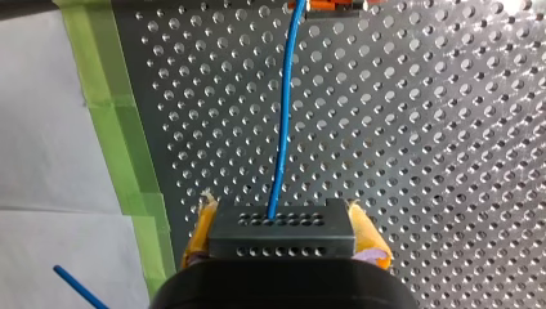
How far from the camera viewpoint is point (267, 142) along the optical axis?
367 mm

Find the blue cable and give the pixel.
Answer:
(283, 116)

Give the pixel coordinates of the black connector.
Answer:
[281, 228]

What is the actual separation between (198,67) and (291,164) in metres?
0.123

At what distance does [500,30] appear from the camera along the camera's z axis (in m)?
0.303

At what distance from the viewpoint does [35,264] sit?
18.89 inches

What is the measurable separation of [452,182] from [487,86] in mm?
88

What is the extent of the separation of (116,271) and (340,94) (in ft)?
1.080

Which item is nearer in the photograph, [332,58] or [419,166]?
[332,58]

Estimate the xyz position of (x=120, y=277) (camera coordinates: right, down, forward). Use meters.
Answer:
(-0.183, 0.133, 0.462)

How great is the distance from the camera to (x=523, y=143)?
1.096 ft

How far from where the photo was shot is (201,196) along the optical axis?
399 mm

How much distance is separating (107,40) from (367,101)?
0.240m

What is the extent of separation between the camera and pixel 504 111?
1.067 feet

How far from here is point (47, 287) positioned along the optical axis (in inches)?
19.43

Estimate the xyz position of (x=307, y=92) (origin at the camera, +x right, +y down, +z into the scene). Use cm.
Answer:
(2.9, -6.6, 34.6)

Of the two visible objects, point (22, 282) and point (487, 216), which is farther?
point (22, 282)

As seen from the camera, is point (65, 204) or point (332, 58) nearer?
point (332, 58)

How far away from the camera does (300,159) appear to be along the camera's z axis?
1.205ft
